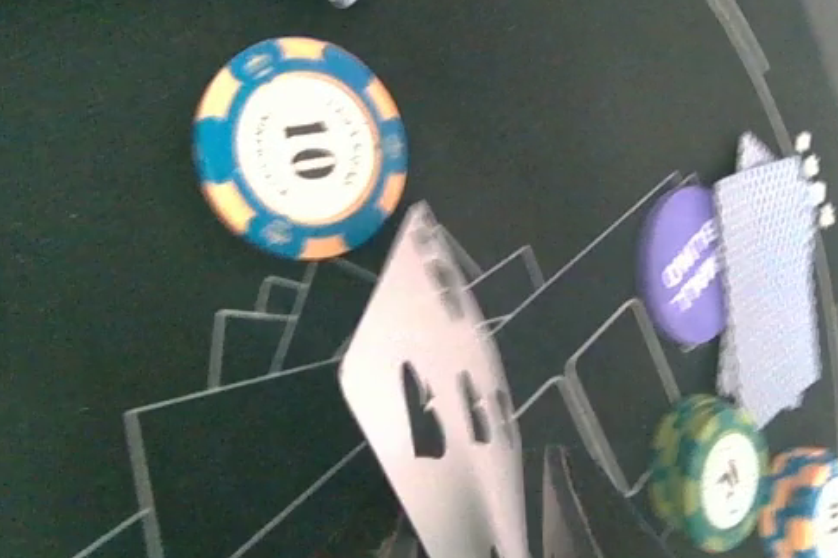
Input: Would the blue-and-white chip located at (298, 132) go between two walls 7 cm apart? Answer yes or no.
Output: Yes
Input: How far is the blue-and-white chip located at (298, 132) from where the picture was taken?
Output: About 121 mm
